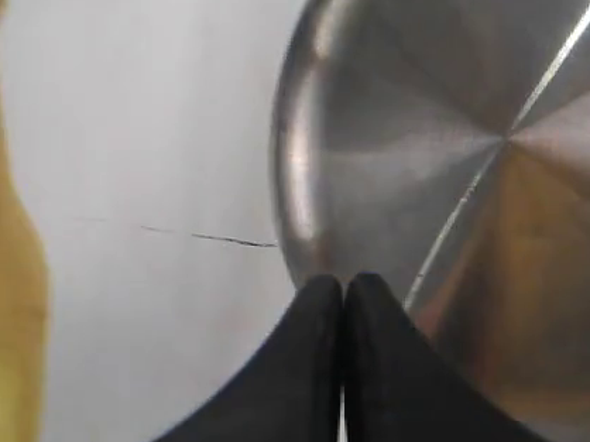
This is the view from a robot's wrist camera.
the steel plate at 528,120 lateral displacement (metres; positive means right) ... 0.087
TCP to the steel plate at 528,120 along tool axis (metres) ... 0.192
